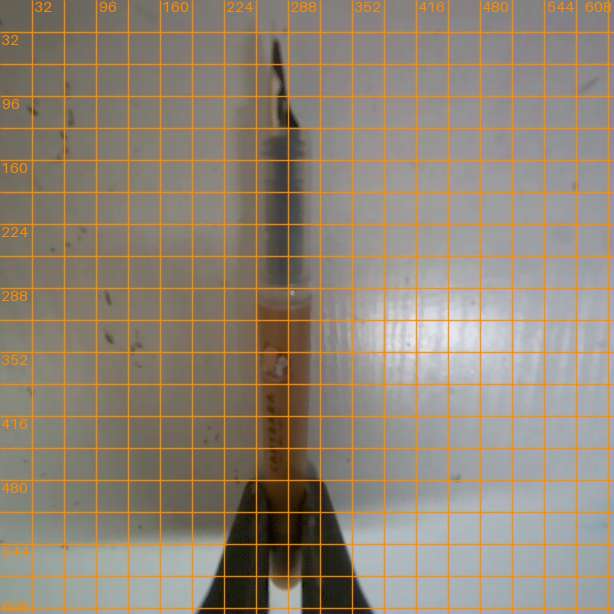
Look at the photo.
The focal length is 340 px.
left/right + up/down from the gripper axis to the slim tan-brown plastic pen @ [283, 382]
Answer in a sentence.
For the TCP to aim directly at the slim tan-brown plastic pen @ [283, 382], the required in-plane correction is 0.00m to the right and 0.04m up.
